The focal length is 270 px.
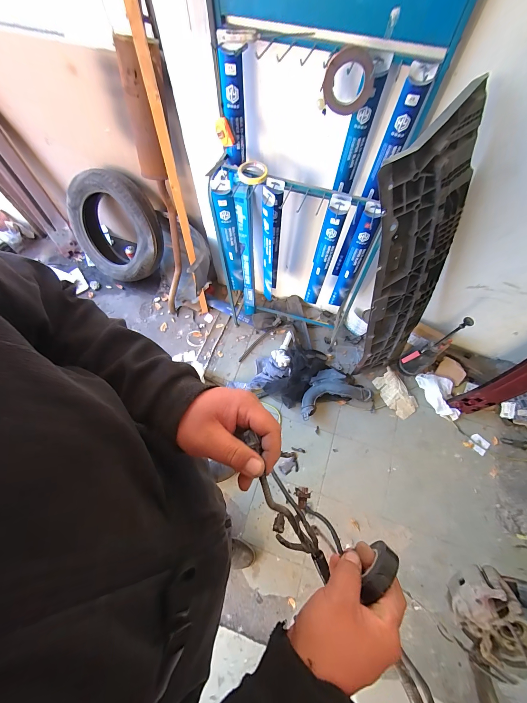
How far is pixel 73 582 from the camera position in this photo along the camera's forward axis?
0.520ft

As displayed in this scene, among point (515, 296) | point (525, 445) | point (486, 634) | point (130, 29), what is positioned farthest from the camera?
point (525, 445)

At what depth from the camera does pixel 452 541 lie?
1194 mm

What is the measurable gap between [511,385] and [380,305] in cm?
66.3

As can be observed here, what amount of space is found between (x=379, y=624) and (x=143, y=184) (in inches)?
73.32

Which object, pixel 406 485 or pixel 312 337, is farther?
pixel 312 337

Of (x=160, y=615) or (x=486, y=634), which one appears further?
(x=486, y=634)

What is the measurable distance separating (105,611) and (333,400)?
1.379 meters

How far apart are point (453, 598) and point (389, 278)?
1.052m

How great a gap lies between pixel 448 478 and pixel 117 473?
5.196 feet

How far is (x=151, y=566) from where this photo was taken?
219 mm

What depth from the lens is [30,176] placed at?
1.563 m

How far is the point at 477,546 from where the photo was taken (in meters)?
1.181

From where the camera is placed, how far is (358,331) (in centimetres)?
158.2

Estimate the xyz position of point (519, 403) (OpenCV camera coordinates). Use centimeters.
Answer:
(132.3, 27.3, 136.4)

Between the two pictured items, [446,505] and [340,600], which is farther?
[446,505]

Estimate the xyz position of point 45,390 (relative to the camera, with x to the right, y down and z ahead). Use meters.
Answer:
(-0.156, 0.029, 0.193)

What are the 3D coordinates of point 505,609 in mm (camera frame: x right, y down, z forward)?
(708, 753, 744)

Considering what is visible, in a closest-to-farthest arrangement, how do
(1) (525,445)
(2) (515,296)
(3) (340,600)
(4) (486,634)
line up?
(3) (340,600)
(4) (486,634)
(2) (515,296)
(1) (525,445)

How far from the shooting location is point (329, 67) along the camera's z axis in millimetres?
687

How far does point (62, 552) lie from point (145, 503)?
0.257 ft

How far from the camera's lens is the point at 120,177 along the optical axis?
1.491 metres

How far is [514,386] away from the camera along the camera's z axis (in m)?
1.111
